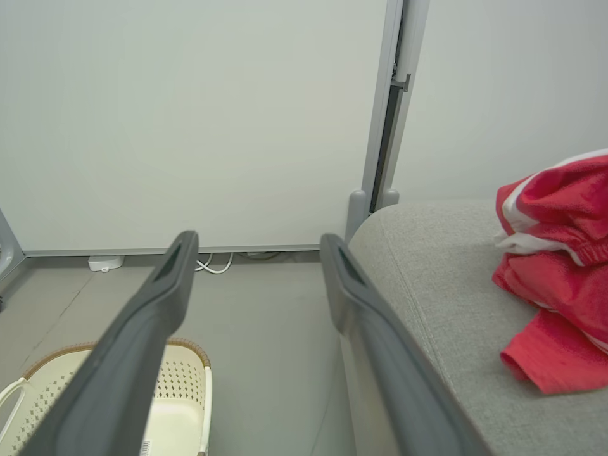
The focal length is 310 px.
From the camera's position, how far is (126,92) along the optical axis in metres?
0.594

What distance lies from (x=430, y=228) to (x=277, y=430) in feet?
1.376

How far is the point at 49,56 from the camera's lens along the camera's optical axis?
1.759 ft

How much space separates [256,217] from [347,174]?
249mm

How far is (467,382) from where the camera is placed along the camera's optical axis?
258 mm

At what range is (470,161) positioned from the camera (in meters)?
0.769

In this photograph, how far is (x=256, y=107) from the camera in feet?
2.117

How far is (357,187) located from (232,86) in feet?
1.223

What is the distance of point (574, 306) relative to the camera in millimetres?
248

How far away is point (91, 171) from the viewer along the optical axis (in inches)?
26.48

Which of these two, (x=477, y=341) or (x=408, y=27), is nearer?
(x=477, y=341)

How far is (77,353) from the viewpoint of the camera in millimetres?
447

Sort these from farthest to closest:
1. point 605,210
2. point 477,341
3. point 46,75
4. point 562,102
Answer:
point 562,102 → point 46,75 → point 477,341 → point 605,210

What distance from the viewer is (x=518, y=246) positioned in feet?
0.962

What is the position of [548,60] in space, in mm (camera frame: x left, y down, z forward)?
(-485, -333, 650)

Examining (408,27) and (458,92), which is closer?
(408,27)

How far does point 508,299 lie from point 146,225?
2.495 ft

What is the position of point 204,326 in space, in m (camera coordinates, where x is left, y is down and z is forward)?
(0.231, 0.230, 0.700)

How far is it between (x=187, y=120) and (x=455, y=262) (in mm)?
570

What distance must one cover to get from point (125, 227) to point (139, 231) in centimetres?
3.5

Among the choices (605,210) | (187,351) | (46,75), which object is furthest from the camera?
(46,75)

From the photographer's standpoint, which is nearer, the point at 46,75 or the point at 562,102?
the point at 46,75

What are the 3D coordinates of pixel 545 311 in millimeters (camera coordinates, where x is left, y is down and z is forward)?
(-206, 72, 285)
